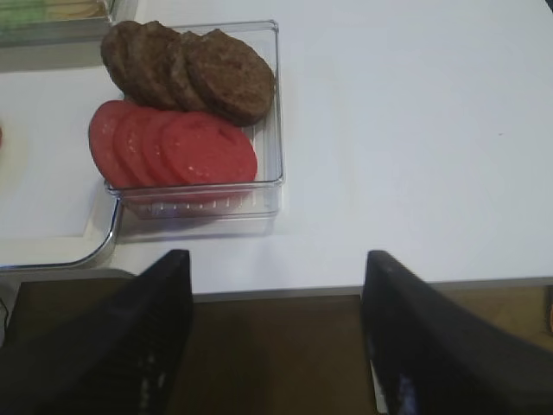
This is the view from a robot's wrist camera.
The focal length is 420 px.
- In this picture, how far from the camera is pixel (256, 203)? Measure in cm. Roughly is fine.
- Estimated at 34cm.
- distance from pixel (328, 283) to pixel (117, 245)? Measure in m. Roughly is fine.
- 0.17m
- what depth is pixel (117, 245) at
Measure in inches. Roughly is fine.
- Estimated at 13in.
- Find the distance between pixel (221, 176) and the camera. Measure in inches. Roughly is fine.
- The camera is 13in from pixel (221, 176).
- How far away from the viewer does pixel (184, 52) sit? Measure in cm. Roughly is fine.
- It's roughly 37cm from the lens.
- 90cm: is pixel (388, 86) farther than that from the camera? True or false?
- False.
